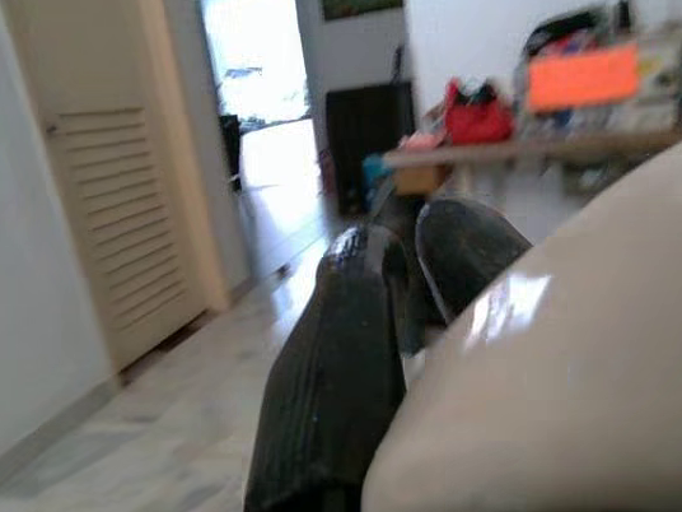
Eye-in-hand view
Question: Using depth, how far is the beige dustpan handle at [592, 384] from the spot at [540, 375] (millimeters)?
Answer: 6

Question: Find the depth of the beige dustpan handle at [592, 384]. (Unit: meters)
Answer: 0.056

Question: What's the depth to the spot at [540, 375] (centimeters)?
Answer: 6.0

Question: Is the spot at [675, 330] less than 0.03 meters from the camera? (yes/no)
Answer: no

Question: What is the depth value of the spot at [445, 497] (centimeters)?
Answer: 6.4

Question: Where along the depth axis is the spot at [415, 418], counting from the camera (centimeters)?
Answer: 7.0

